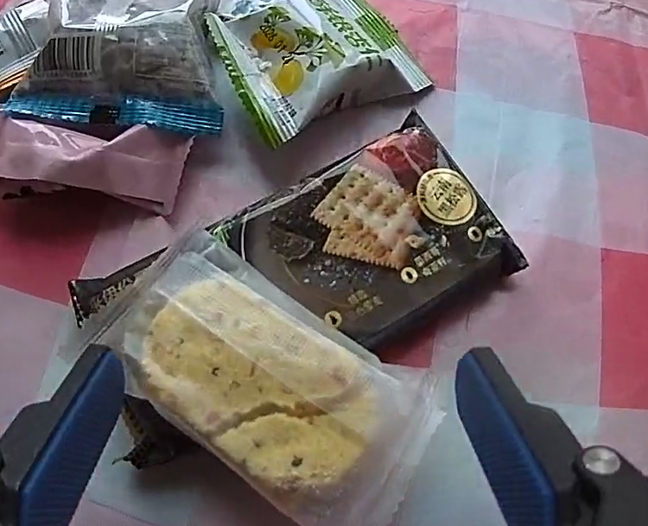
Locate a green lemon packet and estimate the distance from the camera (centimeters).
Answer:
(318, 55), 16.7 centimeters

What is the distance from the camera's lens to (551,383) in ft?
0.489

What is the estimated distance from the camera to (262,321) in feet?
0.411

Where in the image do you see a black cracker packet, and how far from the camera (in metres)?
(370, 237), 0.151 metres

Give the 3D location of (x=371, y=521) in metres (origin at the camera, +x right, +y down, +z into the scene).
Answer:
(0.012, 0.061, 0.115)

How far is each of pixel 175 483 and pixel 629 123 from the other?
0.211 m

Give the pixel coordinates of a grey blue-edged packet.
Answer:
(119,64)

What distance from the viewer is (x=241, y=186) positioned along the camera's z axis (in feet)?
0.572

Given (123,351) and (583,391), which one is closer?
(123,351)

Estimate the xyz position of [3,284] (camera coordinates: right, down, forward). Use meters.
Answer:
(-0.109, 0.010, 0.159)

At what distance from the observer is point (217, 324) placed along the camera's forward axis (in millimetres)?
124

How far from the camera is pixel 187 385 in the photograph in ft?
0.390

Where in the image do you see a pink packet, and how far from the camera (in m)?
[93, 167], 0.155 m

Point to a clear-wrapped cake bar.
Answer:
(266, 401)

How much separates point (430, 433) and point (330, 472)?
0.085 feet

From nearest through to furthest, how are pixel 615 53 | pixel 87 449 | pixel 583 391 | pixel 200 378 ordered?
pixel 87 449 < pixel 200 378 < pixel 583 391 < pixel 615 53

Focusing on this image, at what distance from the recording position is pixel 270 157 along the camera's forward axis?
179mm

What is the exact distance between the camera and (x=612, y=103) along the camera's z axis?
0.631 ft

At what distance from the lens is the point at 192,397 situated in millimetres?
118

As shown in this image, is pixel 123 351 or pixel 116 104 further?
pixel 116 104

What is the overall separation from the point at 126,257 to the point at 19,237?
44 millimetres

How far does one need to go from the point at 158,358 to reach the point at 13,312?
0.073 m

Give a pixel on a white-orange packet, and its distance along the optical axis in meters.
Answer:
(3,51), 0.172 meters
